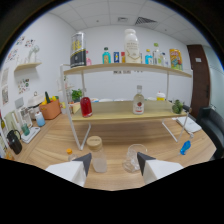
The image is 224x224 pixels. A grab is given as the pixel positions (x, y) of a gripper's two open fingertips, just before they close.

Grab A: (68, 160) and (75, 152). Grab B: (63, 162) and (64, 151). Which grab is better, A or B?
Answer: A

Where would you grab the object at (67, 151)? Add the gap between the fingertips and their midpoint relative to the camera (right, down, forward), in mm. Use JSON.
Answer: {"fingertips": [[66, 158], [77, 153]], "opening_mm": 41, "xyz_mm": [-132, 144, 239]}

